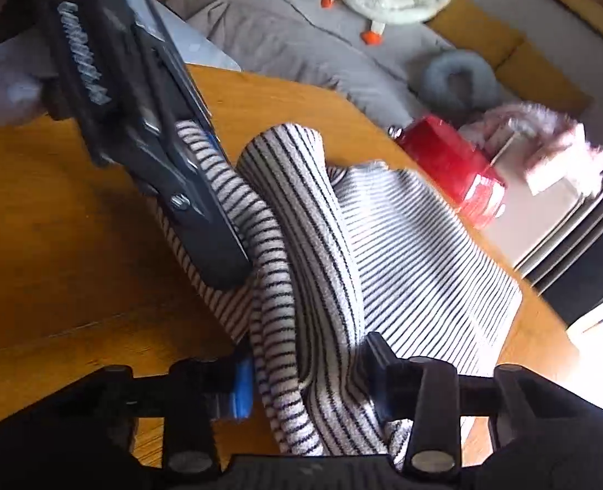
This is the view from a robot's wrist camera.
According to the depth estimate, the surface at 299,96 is 20.0 inches from the camera.
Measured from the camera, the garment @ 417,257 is 11.0 inches away.
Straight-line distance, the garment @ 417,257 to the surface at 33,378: 9.5 inches.
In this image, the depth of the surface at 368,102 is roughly 43.9 inches.
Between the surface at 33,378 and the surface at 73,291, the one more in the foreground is the surface at 33,378.
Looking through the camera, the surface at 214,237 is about 5.1 inches away.
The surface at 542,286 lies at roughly 43.6 inches from the camera.
